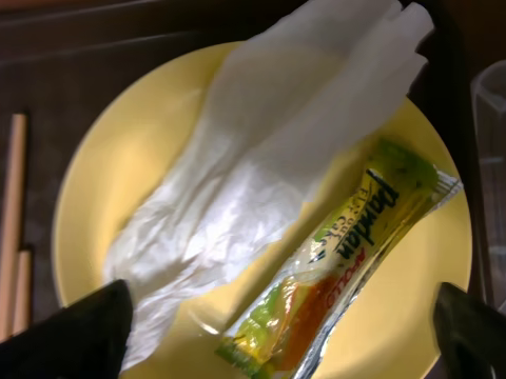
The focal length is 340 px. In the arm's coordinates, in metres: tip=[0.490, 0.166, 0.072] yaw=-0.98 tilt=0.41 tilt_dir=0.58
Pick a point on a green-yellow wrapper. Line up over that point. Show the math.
Green-yellow wrapper: at (345, 253)
Where the gripper would land: (278, 255)
Offset right in the image ≈ 0.031 m
Offset up in the image ≈ 0.003 m
Image right, in the arm's axes = (cos(yaw), sin(yaw)) = (cos(-0.98), sin(-0.98)) = (0.557, -0.830)
Image up, in the arm's axes = (-sin(yaw), cos(yaw)) = (0.830, 0.557)
Move = offset right · image right + offset up · image up = 0.031 · (0.557, -0.830) + 0.003 · (0.830, 0.557) = (0.020, -0.024) m
Goal = tip + move = (0.490, 0.166) + (0.020, -0.024) = (0.510, 0.142) m
Distance to move = √(0.020² + (-0.024)²) = 0.031 m
Lined up to begin with (within 0.02 m)? 0.031 ≥ 0.02, so no
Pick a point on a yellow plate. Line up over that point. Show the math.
Yellow plate: at (167, 138)
Where the gripper would land: (278, 255)
Offset right in the image ≈ -0.054 m
Offset up in the image ≈ 0.057 m
Image right, in the arm's axes = (cos(yaw), sin(yaw)) = (cos(-0.98), sin(-0.98)) = (0.557, -0.830)
Image up, in the arm's axes = (-sin(yaw), cos(yaw)) = (0.830, 0.557)
Move = offset right · image right + offset up · image up = -0.054 · (0.557, -0.830) + 0.057 · (0.830, 0.557) = (0.017, 0.077) m
Goal = tip + move = (0.490, 0.166) + (0.017, 0.077) = (0.507, 0.243) m
Distance to move = √(0.017² + 0.077²) = 0.079 m
Lined up to begin with (within 0.02 m)? 0.079 ≥ 0.02, so no
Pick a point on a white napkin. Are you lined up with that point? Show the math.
White napkin: at (261, 138)
Where the gripper would land: (278, 255)
Offset right in the image ≈ -0.007 m
Offset up in the image ≈ 0.054 m
Image right, in the arm's axes = (cos(yaw), sin(yaw)) = (cos(-0.98), sin(-0.98)) = (0.557, -0.830)
Image up, in the arm's axes = (-sin(yaw), cos(yaw)) = (0.830, 0.557)
Move = offset right · image right + offset up · image up = -0.007 · (0.557, -0.830) + 0.054 · (0.830, 0.557) = (0.041, 0.036) m
Goal = tip + move = (0.490, 0.166) + (0.041, 0.036) = (0.531, 0.202) m
Distance to move = √(0.041² + 0.036²) = 0.055 m
Lined up (within 0.02 m)? 0.055 ≥ 0.02, so no
